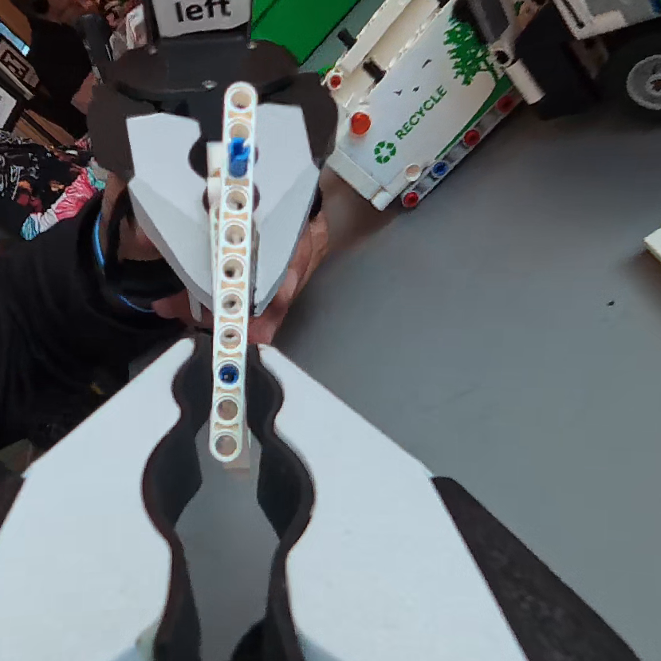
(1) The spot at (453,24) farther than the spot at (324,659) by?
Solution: 196 mm.
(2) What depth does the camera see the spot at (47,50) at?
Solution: 3122 mm.
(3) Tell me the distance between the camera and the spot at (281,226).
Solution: 196 mm.
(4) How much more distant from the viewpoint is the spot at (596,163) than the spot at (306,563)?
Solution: 157 mm.
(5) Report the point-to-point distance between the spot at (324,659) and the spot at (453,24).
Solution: 246 mm.
